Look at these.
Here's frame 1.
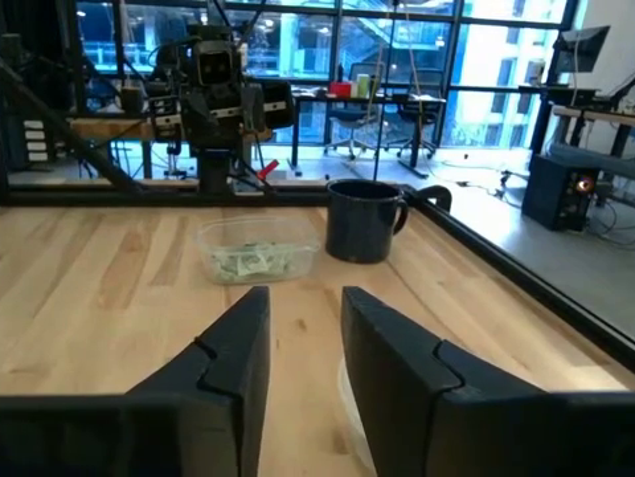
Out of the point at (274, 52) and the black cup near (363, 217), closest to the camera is the black cup near (363, 217).
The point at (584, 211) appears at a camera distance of 3.45m.
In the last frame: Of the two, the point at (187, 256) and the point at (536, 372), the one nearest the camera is the point at (536, 372).
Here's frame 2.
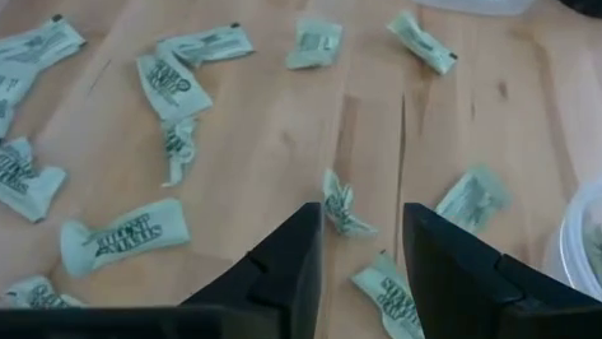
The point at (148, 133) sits 0.27m from the camera.
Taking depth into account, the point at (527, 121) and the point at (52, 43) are 0.35m apart.
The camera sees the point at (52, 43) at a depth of 0.29m.
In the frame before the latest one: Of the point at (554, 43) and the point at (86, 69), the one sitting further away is the point at (554, 43).
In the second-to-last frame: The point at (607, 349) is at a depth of 0.42m.
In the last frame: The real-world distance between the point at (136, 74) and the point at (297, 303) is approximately 0.26m.
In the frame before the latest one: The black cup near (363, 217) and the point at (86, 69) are 1.92m apart.
